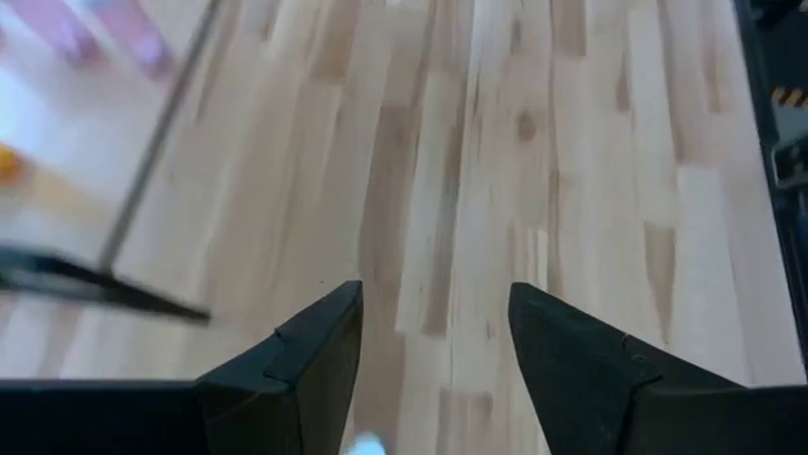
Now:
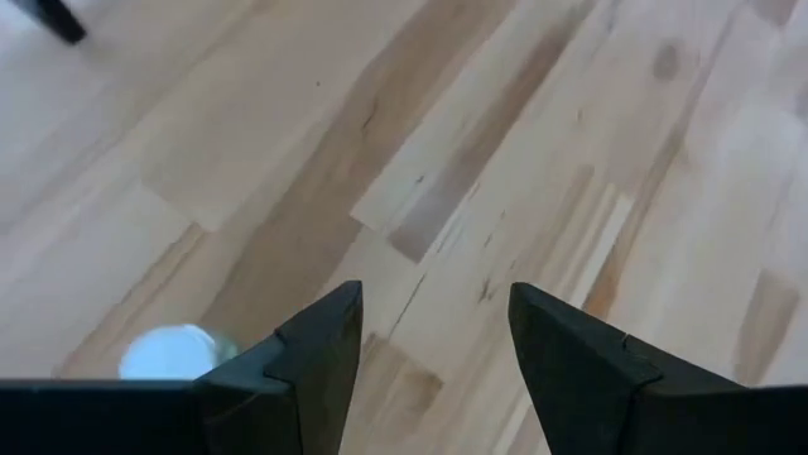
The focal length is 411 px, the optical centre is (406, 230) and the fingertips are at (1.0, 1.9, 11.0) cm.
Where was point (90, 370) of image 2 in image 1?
out of view
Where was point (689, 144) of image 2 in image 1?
[563, 170]
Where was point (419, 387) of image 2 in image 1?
[479, 410]
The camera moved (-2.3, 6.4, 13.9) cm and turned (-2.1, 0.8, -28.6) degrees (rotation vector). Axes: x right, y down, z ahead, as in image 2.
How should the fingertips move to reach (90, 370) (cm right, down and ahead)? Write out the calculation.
Match in image 1: out of view, so can't triangulate
Estimated depth ≈ 16.8 cm
Right of the camera ≈ -13.1 cm
Down from the camera ≈ 5.8 cm
From the fingertips = (right, down, depth) − fingertips = (-13.1, 5.8, 16.8) − (1.0, 1.9, 11.0) = (-14.1, 3.9, 5.8) cm
Between the fingers? no
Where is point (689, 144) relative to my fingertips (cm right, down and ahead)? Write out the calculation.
Match in image 1: (563, 170)
Lens distortion: small
With the camera's turn undone = (563, 170) rotated by (2.1, -0.8, 28.6) degrees = (570, 237)
Parallax in x = 570 − 689 = -119 px
Pixels from centre = 570 − 406 = 164 px
Depth = (focal length × move right − pixels from centre × move ahead) / parallax = (411 × (-2.3) − 164 × 13.9) / (-119) = (-945.3 − 2279.6) / (-119) = -3224.9 / (-119) = 27.1 cm
Right of the camera ≈ 19.0 cm
Down from the camera ≈ -5.7 cm
From the fingertips = (right, down, depth) − fingertips = (19.0, -5.7, 27.1) − (1.0, 1.9, 11.0) = (18.0, -7.6, 16.1) cm
Between the fingers? no
